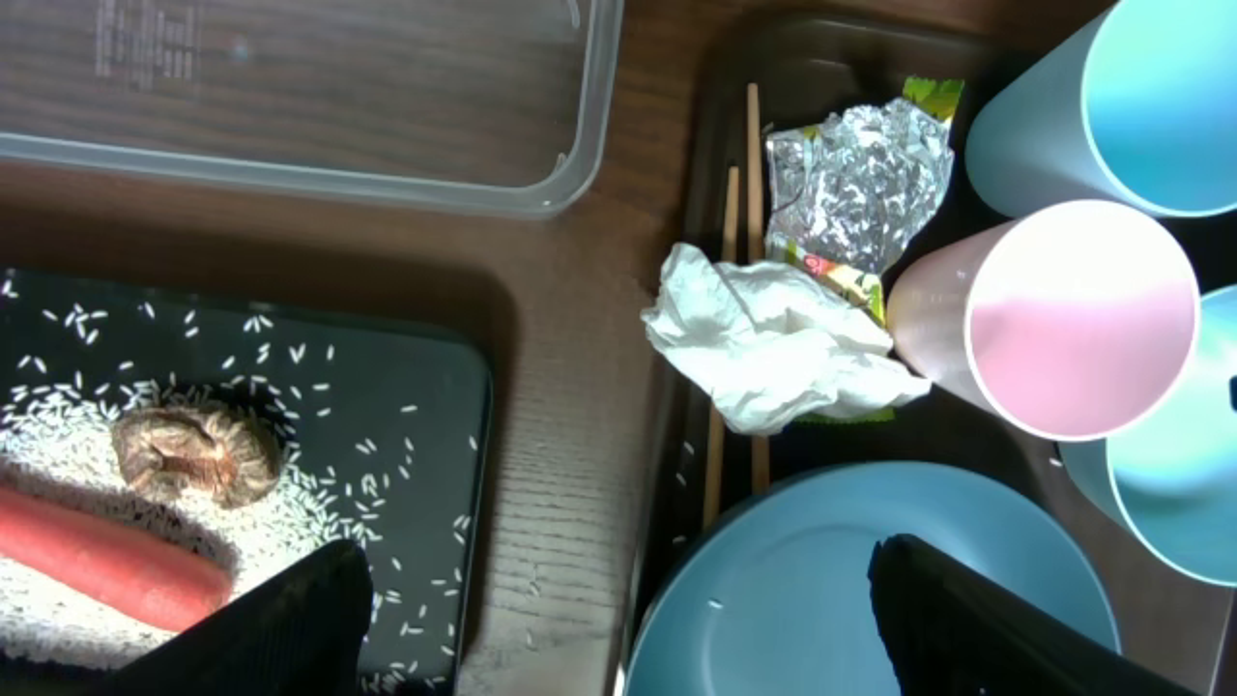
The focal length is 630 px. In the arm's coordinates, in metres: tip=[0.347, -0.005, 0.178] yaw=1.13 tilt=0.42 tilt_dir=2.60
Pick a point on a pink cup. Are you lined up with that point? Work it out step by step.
Pink cup: pixel (1046, 310)
Where the gripper would land: (602, 406)
Error right in the image ≈ 0.172 m
Error up in the image ≈ 0.045 m
Image right, in the arm's axes = (cos(yaw), sin(yaw)) = (cos(1.13), sin(1.13)) = (0.427, 0.904)
Image up, in the arm's axes = (-sin(yaw), cos(yaw)) = (-0.904, 0.427)
Move = error right × image right + error up × image up = 0.172 × (0.427, 0.904) + 0.045 × (-0.904, 0.427) = (0.033, 0.175) m
New position = tip + move = (0.347, -0.005) + (0.033, 0.175) = (0.380, 0.170) m
Distance to move = √(0.033² + 0.175²) = 0.178 m
Lined up (within 0.02 m)? 0.178 ≥ 0.02, so no
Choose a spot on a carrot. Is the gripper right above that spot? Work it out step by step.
Carrot: pixel (118, 563)
Where the gripper would land: (602, 406)
Error right in the image ≈ -0.194 m
Error up in the image ≈ -0.062 m
Image right, in the arm's axes = (cos(yaw), sin(yaw)) = (cos(1.13), sin(1.13)) = (0.427, 0.904)
Image up, in the arm's axes = (-sin(yaw), cos(yaw)) = (-0.904, 0.427)
Move = error right × image right + error up × image up = -0.194 × (0.427, 0.904) + (-0.062) × (-0.904, 0.427) = (-0.027, -0.202) m
New position = tip + move = (0.347, -0.005) + (-0.027, -0.202) = (0.320, -0.207) m
Distance to move = √((-0.027)² + (-0.202)²) = 0.204 m
Lined up (within 0.02 m)? 0.204 ≥ 0.02, so no
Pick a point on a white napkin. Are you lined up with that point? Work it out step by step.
White napkin: pixel (766, 339)
Where the gripper would land: (602, 406)
Error right in the image ≈ 0.063 m
Error up in the image ≈ 0.032 m
Image right, in the arm's axes = (cos(yaw), sin(yaw)) = (cos(1.13), sin(1.13)) = (0.427, 0.904)
Image up, in the arm's axes = (-sin(yaw), cos(yaw)) = (-0.904, 0.427)
Move = error right × image right + error up × image up = 0.063 × (0.427, 0.904) + 0.032 × (-0.904, 0.427) = (-0.002, 0.071) m
New position = tip + move = (0.347, -0.005) + (-0.002, 0.071) = (0.345, 0.066) m
Distance to move = √((-0.002)² + 0.071²) = 0.071 m
Lined up (within 0.02 m)? 0.071 ≥ 0.02, so no
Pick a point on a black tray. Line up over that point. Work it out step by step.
Black tray: pixel (401, 364)
Where the gripper would land: (602, 406)
Error right in the image ≈ -0.088 m
Error up in the image ≈ 0.018 m
Image right, in the arm's axes = (cos(yaw), sin(yaw)) = (cos(1.13), sin(1.13)) = (0.427, 0.904)
Image up, in the arm's axes = (-sin(yaw), cos(yaw)) = (-0.904, 0.427)
Move = error right × image right + error up × image up = -0.088 × (0.427, 0.904) + 0.018 × (-0.904, 0.427) = (-0.054, -0.072) m
New position = tip + move = (0.347, -0.005) + (-0.054, -0.072) = (0.293, -0.077) m
Distance to move = √((-0.054)² + (-0.072)²) = 0.090 m
Lined up before moving (within 0.02 m)? 0.090 ≥ 0.02, so no
